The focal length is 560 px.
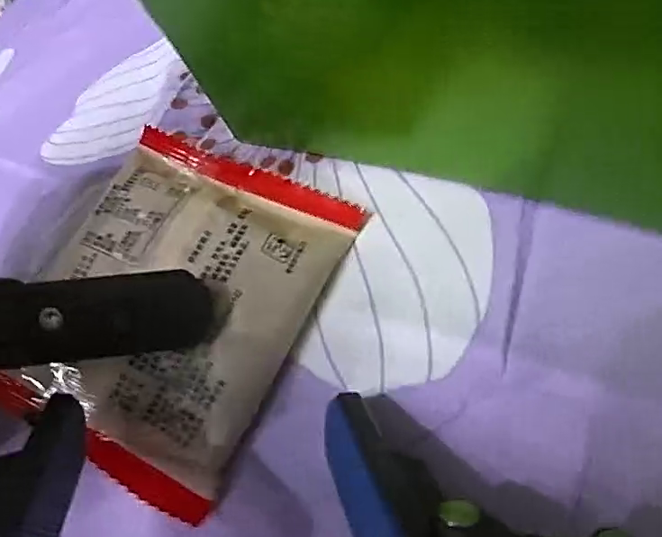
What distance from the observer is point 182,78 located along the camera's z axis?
211 millimetres

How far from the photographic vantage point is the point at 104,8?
0.964 feet

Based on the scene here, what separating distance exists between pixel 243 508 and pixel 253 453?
0.014m

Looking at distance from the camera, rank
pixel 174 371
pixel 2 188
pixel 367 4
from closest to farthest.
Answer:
pixel 367 4 < pixel 174 371 < pixel 2 188

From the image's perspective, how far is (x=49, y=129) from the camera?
0.240m

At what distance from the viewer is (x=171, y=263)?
141 millimetres

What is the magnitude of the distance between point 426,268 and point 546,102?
5.2 centimetres

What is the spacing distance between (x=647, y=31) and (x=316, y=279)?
0.097 metres

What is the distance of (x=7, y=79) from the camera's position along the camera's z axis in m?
0.290

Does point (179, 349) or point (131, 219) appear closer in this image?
point (179, 349)

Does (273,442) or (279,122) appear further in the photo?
(279,122)

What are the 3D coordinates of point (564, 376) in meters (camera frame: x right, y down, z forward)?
(0.053, 0.023, 0.114)

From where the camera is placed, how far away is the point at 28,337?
99 mm

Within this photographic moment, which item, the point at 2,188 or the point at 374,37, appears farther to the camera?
the point at 2,188

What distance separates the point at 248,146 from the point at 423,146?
70 mm

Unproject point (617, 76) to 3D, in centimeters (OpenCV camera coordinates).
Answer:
(5.7, -3.6, 9.2)

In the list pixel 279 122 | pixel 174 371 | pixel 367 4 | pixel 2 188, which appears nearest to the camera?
pixel 367 4

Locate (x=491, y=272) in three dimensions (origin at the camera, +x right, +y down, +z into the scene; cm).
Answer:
(4.0, 0.1, 13.4)

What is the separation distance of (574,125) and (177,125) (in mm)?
145

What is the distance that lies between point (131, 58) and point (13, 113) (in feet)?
0.263

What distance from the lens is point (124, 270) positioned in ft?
0.462

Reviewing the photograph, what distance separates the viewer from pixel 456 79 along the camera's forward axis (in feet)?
0.382

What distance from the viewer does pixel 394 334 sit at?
0.437 ft
